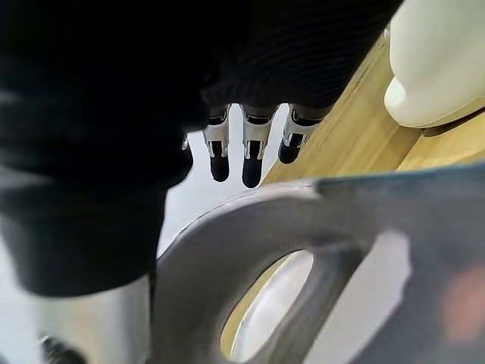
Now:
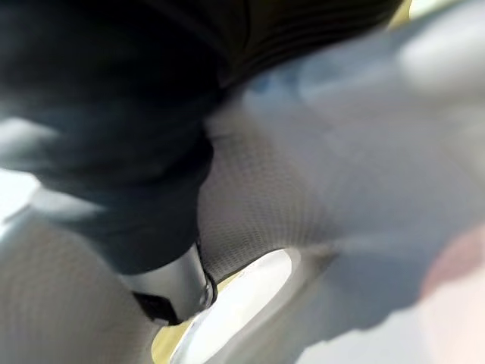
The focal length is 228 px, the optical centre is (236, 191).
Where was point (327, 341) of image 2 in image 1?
out of view
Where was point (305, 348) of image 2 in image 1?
out of view
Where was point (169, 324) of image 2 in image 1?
on the gripper
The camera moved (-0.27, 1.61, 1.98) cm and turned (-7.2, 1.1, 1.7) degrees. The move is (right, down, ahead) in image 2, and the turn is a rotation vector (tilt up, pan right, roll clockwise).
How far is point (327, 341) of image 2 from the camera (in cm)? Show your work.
Same point in image 1: out of view, so can't triangulate
Depth by eye ≈ 7.1 cm
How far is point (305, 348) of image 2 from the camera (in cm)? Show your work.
Same point in image 1: out of view, so can't triangulate
Depth by eye ≈ 7.4 cm
